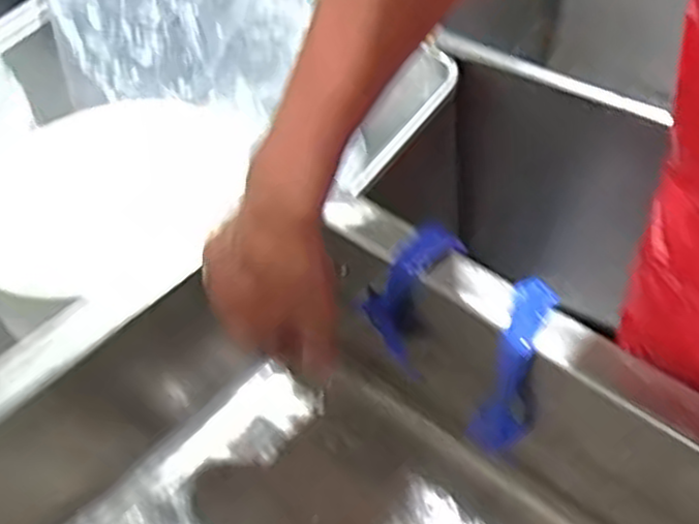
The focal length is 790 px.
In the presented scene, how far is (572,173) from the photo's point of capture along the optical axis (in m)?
1.372

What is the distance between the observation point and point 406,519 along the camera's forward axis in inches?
25.94

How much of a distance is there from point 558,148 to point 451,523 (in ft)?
2.878

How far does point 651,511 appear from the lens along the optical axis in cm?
64.0

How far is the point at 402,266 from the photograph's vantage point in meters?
0.607

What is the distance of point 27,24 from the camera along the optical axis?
1273mm

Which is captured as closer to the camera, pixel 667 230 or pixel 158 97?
pixel 667 230

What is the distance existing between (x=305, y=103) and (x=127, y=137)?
64.1 cm

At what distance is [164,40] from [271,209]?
2.705ft

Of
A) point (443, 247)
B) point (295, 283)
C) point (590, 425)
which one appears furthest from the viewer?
point (590, 425)

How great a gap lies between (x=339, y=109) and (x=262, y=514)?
0.372 meters

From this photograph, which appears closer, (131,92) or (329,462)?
(329,462)

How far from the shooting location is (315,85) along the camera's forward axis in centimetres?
45.6

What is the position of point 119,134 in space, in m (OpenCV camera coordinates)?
(-0.294, -0.163, 1.039)

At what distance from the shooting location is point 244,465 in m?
0.706

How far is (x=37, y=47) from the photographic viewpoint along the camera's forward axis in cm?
121.1

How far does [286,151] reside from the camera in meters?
0.462

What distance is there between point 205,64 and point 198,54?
0.069ft

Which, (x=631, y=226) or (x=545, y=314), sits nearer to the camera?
(x=545, y=314)

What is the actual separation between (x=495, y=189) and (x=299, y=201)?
0.939 m

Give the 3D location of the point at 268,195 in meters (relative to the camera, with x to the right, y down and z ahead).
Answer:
(-0.047, -0.039, 0.472)

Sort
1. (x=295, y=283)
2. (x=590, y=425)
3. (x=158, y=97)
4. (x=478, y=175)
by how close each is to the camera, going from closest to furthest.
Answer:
(x=295, y=283)
(x=590, y=425)
(x=158, y=97)
(x=478, y=175)

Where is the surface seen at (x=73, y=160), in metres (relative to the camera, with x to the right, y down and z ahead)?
(-0.333, -0.122, 0.982)
